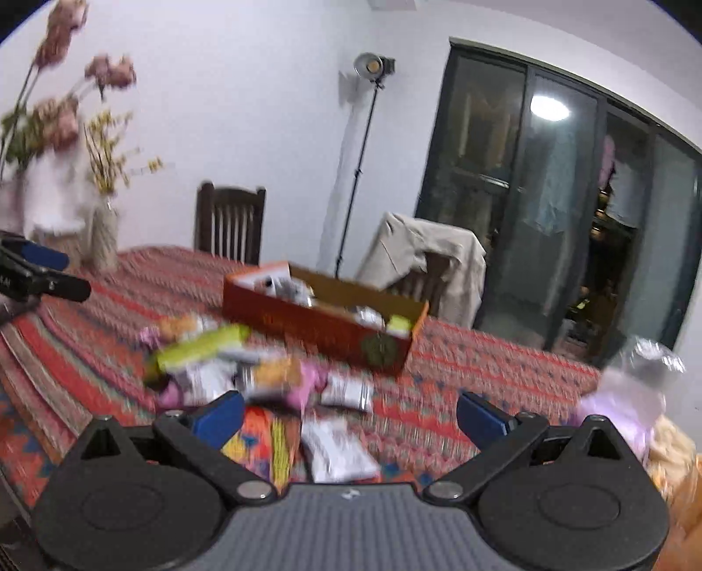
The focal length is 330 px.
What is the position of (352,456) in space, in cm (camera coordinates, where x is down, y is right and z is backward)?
(13.1, 0.0, -29.0)

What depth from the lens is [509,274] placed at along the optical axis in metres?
2.181

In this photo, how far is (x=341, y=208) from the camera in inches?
76.19

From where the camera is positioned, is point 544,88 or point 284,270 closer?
point 284,270

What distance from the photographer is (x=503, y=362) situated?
0.609m

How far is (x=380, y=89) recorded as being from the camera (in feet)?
5.558

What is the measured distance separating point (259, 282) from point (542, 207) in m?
2.166

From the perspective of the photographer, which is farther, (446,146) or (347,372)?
(446,146)

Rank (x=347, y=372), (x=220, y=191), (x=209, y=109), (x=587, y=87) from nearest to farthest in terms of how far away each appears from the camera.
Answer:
(x=347, y=372), (x=209, y=109), (x=220, y=191), (x=587, y=87)

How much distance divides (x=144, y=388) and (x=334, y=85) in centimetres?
189.9

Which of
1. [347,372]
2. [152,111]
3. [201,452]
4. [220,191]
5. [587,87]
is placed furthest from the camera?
[587,87]

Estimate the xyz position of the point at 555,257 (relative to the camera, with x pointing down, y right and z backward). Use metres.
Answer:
(-0.449, 1.519, -2.069)

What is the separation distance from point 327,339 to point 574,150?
2.342 m

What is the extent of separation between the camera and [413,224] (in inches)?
53.89

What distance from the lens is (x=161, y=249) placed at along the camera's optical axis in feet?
2.877

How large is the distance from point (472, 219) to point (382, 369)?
1.882m

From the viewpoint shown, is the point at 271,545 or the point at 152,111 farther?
the point at 152,111

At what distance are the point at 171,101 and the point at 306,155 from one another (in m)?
0.923

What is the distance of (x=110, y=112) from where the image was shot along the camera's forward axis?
539 mm

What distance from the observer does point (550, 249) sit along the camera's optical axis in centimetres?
205.9

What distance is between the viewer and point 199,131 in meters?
0.883

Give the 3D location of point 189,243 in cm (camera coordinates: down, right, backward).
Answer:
(-26.2, -58.1, -104.6)

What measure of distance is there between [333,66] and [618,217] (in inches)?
101.99
